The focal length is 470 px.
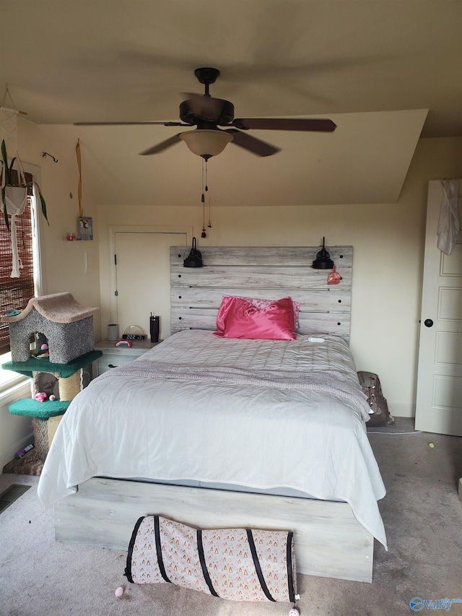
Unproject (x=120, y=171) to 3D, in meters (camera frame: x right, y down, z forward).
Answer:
(-0.94, -1.15, 3.95)

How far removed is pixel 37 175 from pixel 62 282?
0.86m

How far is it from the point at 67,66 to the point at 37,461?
7.95ft

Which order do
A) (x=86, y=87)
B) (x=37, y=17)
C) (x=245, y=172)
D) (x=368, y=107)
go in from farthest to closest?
(x=245, y=172) → (x=368, y=107) → (x=86, y=87) → (x=37, y=17)

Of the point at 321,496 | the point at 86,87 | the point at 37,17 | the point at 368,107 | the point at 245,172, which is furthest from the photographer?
the point at 245,172

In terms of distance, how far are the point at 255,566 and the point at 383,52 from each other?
230 centimetres

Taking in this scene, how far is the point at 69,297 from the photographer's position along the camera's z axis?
3533 mm

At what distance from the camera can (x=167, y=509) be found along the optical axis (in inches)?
91.3

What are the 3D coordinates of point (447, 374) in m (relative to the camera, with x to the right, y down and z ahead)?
(1.76, 0.54, 3.79)

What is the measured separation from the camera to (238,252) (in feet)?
14.1

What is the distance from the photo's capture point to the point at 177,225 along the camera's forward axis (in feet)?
14.4

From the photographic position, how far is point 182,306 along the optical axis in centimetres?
444

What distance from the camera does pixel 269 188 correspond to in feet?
13.1

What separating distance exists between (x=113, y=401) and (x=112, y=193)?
2448mm

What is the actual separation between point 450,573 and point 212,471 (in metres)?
1.23

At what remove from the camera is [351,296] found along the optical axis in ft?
13.7

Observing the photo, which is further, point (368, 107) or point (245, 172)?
point (245, 172)

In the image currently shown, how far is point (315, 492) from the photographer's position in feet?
7.02

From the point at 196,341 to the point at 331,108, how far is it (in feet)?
6.48

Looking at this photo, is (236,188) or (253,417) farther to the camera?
(236,188)

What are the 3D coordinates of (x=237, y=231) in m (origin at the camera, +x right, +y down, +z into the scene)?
(0.06, -0.71, 4.32)

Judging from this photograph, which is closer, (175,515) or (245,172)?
(175,515)

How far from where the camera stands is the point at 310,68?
2.26 m
